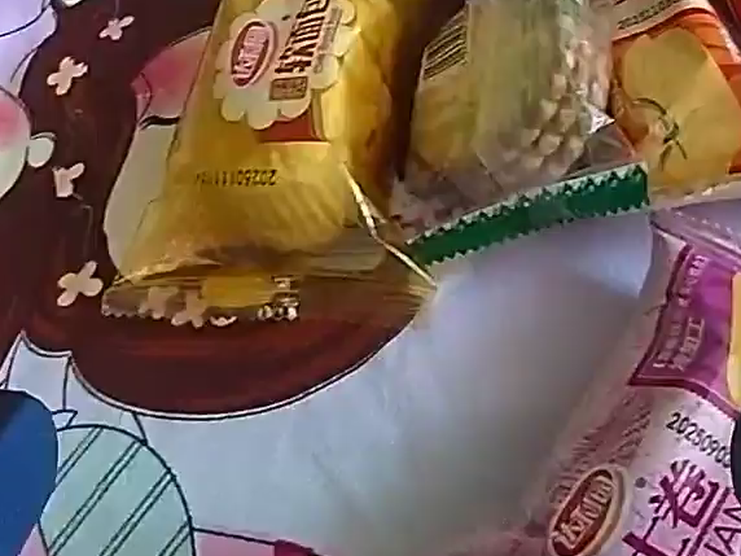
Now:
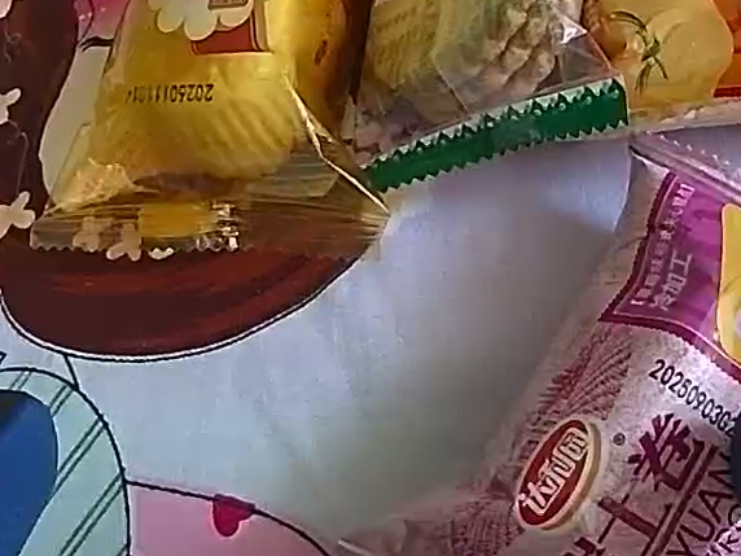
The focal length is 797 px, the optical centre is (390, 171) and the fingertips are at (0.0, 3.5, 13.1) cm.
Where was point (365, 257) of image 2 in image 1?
[412, 325]
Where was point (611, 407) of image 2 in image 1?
[634, 456]
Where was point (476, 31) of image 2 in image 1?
[512, 120]
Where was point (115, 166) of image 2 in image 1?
[179, 240]
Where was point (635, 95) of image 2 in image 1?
[657, 175]
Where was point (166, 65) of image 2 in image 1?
[230, 151]
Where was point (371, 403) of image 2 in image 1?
[418, 455]
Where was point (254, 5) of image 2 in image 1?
[312, 98]
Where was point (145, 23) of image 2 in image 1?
[209, 111]
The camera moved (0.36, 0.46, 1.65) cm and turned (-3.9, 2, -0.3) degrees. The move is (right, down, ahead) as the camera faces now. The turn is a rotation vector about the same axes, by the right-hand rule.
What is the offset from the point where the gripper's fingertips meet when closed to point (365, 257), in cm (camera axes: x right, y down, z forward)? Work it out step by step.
Match in image 1: (412, 325)
Lens distortion: small
Corrected for the turn = (412, 325) rotated by (3.9, -2, 0.3) degrees = (383, 269)
Disparity in x = 383 - 365 = 18 px
Pixels from centre = 383 - 390 = -7 px
Depth = (focal length * move right - pixels from centre * move ahead) / disparity = (797 * 0.36 - (-7) * 1.65) / 18 = (286.92 - (-11.55)) / 18 = 298.47 / 18 = 16.6 cm
Right of the camera = (x - centre x) * depth / focal length = (365 - 390) * 16.6 / 797 = -0.5 cm
Down from the camera = (y - centre y) * depth / focal length = (257 - 171) * 16.6 / 797 = 1.8 cm
From the fingertips = (right, down, depth) - fingertips = (-0.5, 1.8, 16.6) - (0.0, 3.5, 13.1) = (-0.5, -1.7, 3.5) cm
Is that point where the fingertips would close? no
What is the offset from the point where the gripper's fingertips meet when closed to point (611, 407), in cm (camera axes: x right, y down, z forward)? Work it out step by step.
Match in image 1: (634, 456)
Lens distortion: too large to triangulate
Depth by eye ≈ 11.2 cm
Right of the camera ≈ 3.3 cm
Down from the camera ≈ 3.5 cm
From the fingertips = (right, down, depth) - fingertips = (3.3, 3.5, 11.2) - (0.0, 3.5, 13.1) = (3.3, 0.0, -1.9) cm
Is that point where the fingertips would close? maybe
